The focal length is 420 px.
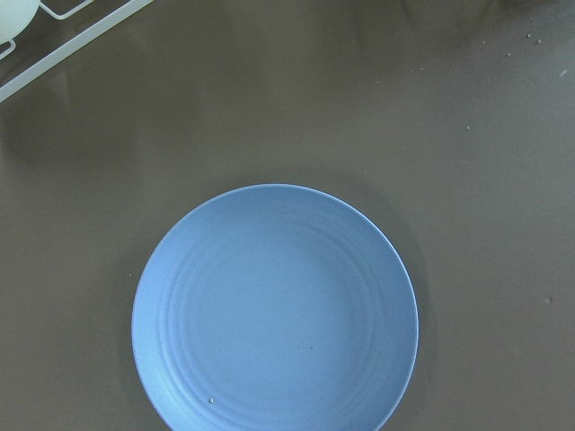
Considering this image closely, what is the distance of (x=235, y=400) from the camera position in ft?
1.122

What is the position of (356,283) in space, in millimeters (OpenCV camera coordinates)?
(57, 54, 348)

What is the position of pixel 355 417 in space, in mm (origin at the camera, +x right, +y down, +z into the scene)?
(53, 158, 331)

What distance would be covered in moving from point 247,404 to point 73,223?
21.4 centimetres

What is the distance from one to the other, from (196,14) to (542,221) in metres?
0.351

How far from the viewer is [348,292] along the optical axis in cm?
34.9

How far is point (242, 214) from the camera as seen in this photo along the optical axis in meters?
0.349

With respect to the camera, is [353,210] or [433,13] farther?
[433,13]

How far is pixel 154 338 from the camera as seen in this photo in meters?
0.339

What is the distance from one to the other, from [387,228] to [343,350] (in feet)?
0.357

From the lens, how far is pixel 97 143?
36.7 centimetres

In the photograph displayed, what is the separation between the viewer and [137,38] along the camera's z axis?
373 millimetres

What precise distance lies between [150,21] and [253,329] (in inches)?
11.30

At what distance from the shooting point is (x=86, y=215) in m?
0.363

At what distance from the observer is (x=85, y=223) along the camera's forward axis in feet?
1.190

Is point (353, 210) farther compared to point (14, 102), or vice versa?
point (14, 102)

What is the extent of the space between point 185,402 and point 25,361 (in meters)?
0.145

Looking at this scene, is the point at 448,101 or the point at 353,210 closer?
the point at 353,210

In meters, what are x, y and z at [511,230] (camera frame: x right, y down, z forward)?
(0.190, 0.010, 0.355)

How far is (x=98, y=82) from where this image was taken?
371 millimetres

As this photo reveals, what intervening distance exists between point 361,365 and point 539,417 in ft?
0.504
